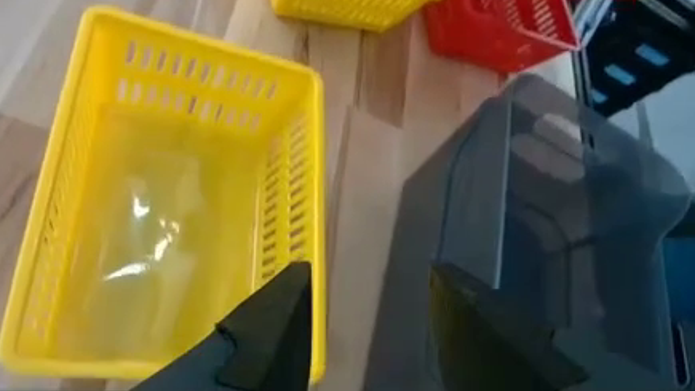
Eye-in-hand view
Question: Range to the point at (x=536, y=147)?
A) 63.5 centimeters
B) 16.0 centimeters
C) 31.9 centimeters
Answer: C)

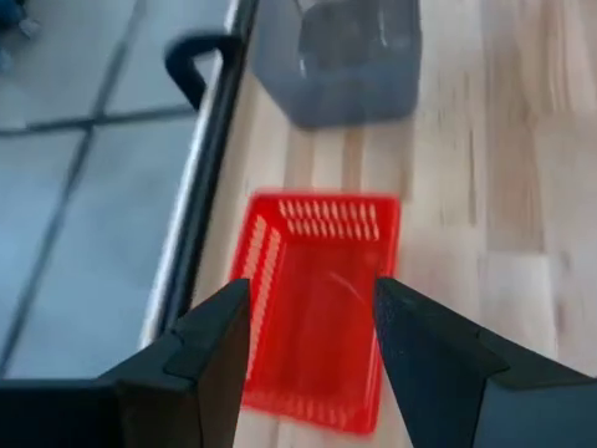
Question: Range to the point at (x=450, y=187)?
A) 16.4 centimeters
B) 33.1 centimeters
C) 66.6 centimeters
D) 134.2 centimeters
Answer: B)

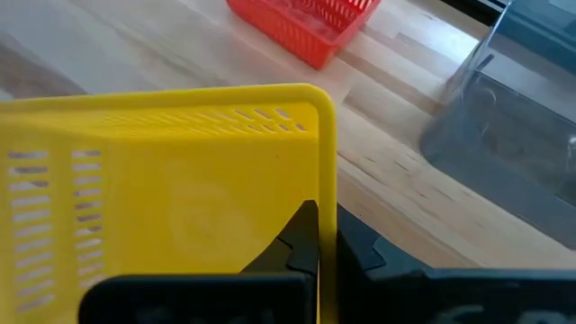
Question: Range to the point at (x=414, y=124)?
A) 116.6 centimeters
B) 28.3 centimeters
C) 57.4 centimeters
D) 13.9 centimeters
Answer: B)

